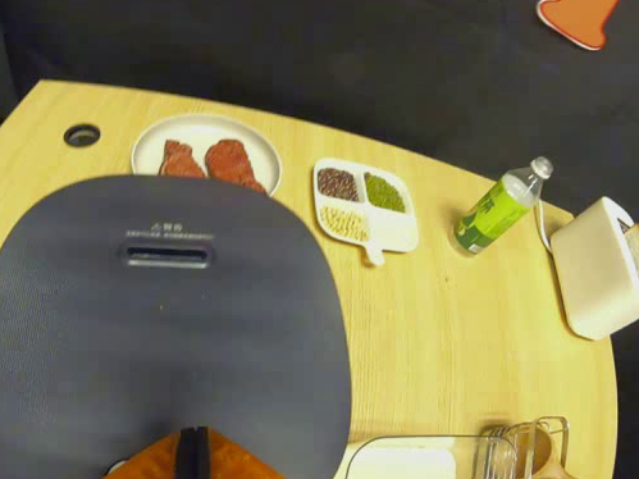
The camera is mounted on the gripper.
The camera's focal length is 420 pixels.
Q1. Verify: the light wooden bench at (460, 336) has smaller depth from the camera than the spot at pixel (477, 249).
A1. Yes

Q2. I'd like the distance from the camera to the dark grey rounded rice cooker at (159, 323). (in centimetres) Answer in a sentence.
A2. The dark grey rounded rice cooker at (159, 323) is at a depth of 19.7 cm.

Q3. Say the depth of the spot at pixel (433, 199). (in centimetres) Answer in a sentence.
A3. The range from the camera to the spot at pixel (433, 199) is 67.6 cm.

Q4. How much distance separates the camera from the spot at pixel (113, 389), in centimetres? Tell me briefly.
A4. The depth of the spot at pixel (113, 389) is 16.6 cm.

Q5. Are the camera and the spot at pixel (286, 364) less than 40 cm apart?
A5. Yes

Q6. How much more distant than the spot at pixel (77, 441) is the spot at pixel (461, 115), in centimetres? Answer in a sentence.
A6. Relative to the spot at pixel (77, 441), the spot at pixel (461, 115) is further back by 52.0 cm.

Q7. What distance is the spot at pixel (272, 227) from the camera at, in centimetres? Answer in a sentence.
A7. The spot at pixel (272, 227) is at a depth of 26.6 cm.

